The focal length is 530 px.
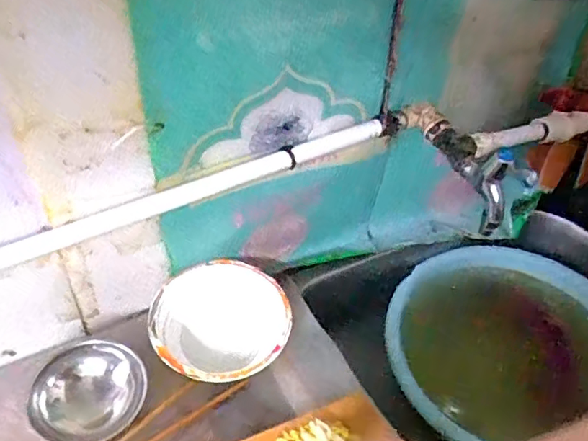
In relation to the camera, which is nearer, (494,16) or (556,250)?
(494,16)

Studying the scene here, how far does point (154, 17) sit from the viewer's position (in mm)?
425

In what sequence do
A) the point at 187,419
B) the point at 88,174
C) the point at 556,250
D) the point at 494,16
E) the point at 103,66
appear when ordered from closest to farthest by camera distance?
the point at 103,66, the point at 88,174, the point at 187,419, the point at 494,16, the point at 556,250

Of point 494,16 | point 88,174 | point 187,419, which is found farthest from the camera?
point 494,16

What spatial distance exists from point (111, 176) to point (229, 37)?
171 mm

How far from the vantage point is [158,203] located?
1.770 ft

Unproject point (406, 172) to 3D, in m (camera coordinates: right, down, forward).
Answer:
(0.145, -0.062, 0.694)

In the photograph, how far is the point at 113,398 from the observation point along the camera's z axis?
527 mm

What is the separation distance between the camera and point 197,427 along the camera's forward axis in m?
0.55

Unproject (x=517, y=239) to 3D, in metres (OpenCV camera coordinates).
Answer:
(0.344, 0.030, 0.833)

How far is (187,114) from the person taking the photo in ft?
1.62

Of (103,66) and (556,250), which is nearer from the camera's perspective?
(103,66)

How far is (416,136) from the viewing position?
640 mm

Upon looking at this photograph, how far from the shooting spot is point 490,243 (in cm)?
81.2

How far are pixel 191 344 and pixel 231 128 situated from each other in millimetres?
253

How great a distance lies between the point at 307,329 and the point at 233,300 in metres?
0.10

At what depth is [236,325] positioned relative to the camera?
61.1 centimetres

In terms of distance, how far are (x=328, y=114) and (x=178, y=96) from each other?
0.563 feet

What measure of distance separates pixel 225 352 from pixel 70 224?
222mm

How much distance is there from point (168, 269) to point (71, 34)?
0.952 ft

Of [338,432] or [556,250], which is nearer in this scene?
[338,432]

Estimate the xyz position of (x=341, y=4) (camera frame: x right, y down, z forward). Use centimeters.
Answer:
(4.5, -20.4, 50.2)

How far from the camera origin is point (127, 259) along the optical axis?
22.71 inches
